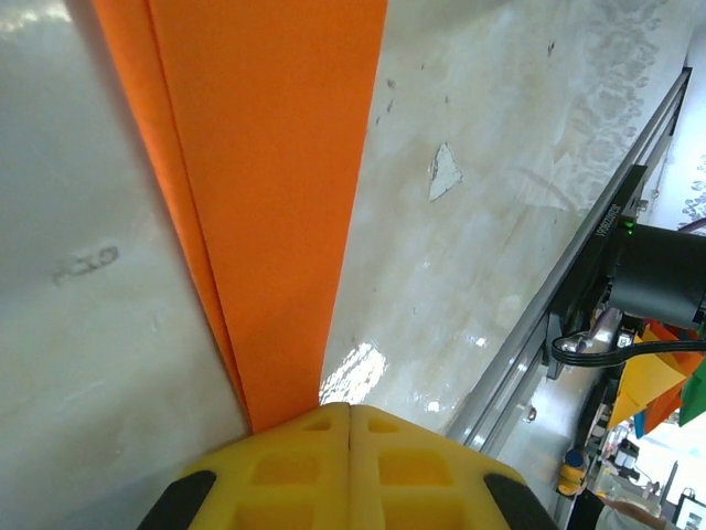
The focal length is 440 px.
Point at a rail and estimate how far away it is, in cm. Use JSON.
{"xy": [520, 347], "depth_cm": 21.7}
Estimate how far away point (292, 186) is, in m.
0.07
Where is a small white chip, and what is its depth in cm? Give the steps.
Location: (444, 170)
Edges: (444, 142), (445, 191)
Apparent size = √((445 − 444)² + (191 − 142)²) = 49 px
Actual size ≈ 1.2 cm
Depth = focal length × actual size / apparent size = 440 × 1.2 / 49 = 10.8 cm
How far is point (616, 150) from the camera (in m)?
0.27
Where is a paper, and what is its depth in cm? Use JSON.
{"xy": [265, 165], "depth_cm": 6.1}
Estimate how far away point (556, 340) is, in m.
0.25
